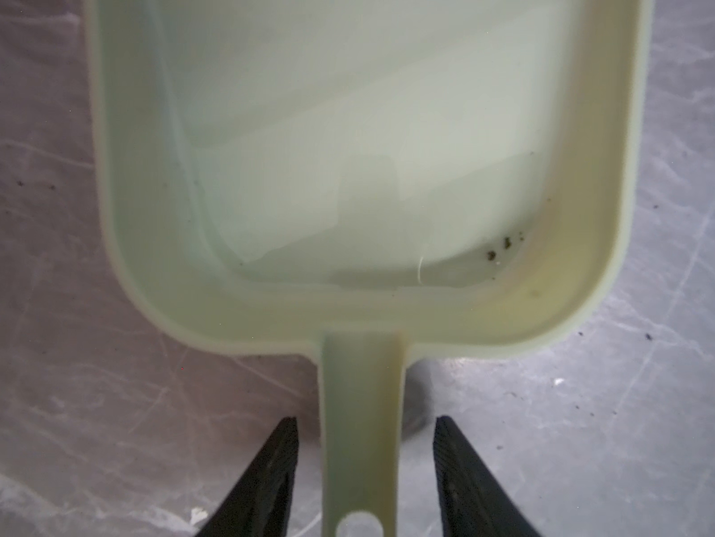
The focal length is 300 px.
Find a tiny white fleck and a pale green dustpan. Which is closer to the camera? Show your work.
Tiny white fleck: at (196, 515), depth ≈ 11.1 cm
Pale green dustpan: at (366, 170), depth ≈ 8.9 cm
Compare the depths: 8.9 < 11.1
Answer: pale green dustpan
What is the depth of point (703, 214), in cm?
9.1
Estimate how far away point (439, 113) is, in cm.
8.6
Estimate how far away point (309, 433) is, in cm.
10.5
